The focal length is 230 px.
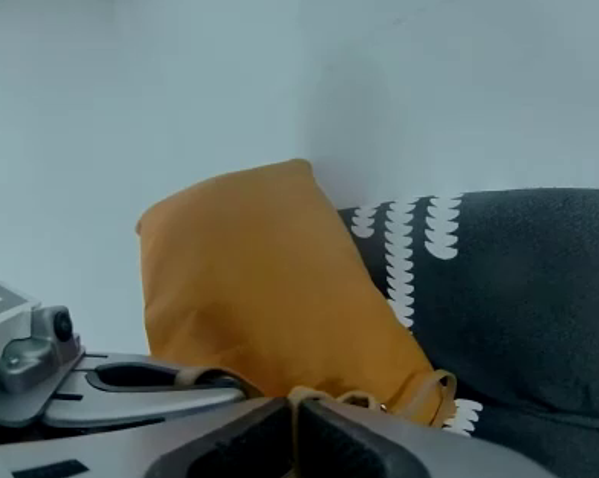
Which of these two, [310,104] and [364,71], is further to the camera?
[310,104]

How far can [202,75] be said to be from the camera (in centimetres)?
71.3

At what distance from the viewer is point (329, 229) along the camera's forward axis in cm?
36.2

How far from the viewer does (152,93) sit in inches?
38.80

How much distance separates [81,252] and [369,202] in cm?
128.9

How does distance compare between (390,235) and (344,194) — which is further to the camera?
(344,194)

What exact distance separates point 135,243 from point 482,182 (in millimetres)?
1395

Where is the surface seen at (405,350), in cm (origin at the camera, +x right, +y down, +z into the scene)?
(14.9, 15.0, 28.0)

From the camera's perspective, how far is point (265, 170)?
41.6cm

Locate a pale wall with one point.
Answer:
[411, 45]

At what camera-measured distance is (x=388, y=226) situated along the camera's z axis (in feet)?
1.261

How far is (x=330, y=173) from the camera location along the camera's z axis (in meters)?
0.515

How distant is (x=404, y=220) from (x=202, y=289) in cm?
32.3

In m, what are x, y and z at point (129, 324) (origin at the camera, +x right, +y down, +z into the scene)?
(-0.931, 0.433, 1.020)

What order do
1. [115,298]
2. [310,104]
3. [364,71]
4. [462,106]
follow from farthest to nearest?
[115,298] > [310,104] > [364,71] > [462,106]

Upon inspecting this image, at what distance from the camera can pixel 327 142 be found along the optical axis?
0.499 meters

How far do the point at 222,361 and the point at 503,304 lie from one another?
375 millimetres

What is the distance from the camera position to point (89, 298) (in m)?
0.890

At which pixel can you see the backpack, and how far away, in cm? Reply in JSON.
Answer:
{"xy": [259, 280], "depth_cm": 28.0}
